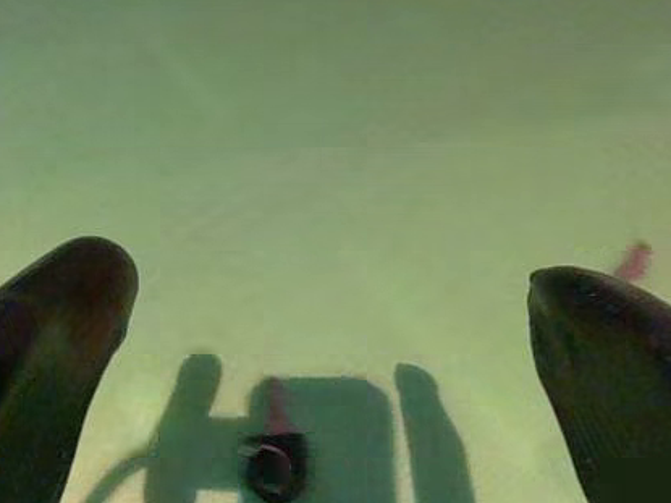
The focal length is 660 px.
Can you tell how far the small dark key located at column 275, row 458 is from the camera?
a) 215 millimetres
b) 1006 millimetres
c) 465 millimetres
a
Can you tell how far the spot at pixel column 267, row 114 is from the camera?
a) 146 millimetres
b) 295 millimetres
b
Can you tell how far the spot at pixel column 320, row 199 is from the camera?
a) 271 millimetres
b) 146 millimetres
a
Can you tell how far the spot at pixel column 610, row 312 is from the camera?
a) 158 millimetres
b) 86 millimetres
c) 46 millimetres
b
